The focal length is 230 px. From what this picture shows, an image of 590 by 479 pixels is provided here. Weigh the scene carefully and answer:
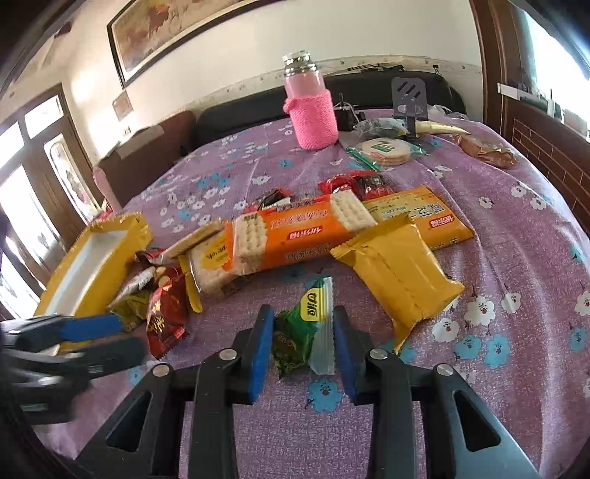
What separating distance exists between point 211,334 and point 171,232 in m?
0.202

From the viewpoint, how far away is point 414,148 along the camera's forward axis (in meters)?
0.282

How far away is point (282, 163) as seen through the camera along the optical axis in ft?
1.147

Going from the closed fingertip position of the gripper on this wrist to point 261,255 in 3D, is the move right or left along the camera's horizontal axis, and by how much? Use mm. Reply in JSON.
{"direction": "left", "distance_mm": 29}

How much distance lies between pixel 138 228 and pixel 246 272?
224 mm

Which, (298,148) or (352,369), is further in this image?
(298,148)

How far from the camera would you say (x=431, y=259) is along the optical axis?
12.4cm

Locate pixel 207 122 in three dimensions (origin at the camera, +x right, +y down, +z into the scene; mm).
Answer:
(-704, -980, 1394)

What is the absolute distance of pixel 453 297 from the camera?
0.117 metres

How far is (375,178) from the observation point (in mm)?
238

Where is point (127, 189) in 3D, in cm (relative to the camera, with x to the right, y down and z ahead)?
(-109.3, -40.1, 108.4)

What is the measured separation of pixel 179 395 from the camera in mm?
61

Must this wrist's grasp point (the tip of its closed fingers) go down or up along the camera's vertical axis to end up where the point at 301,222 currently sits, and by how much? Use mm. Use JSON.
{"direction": "up", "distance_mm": 60}

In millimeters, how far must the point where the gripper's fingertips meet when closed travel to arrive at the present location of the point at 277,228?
74

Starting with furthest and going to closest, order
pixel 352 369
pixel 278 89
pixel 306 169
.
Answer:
1. pixel 278 89
2. pixel 306 169
3. pixel 352 369

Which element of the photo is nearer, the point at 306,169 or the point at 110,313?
the point at 110,313

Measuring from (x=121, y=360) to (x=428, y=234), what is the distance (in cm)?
22.1

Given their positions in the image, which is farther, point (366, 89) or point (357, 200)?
point (366, 89)

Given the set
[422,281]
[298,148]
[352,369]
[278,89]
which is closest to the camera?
[352,369]

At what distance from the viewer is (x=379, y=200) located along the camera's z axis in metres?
0.199

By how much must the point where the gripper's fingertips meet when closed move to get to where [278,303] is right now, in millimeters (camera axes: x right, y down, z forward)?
(-18, 2, 41)

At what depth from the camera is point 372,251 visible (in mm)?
135

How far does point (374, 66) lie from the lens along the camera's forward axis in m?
1.076

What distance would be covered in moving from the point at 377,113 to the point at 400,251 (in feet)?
1.535

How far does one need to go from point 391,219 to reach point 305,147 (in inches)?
11.46

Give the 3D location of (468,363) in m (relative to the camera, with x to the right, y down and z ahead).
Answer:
(0.103, 0.068, 0.099)

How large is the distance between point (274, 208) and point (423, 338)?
15.6 centimetres
